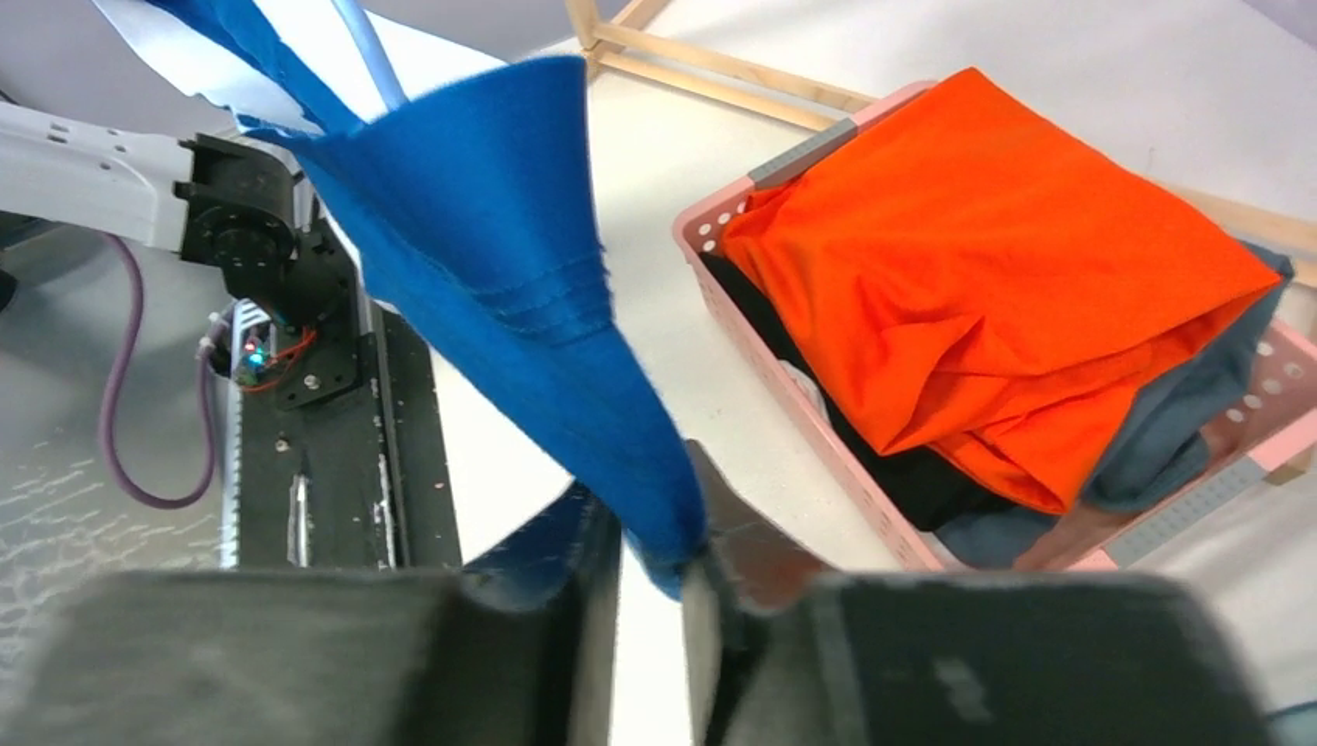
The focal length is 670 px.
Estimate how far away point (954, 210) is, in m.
0.362
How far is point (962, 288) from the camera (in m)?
0.344
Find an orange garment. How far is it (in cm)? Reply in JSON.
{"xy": [994, 280], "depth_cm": 33.8}
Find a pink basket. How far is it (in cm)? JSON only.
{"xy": [1277, 434], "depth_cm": 29.4}
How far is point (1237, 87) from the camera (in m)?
0.490
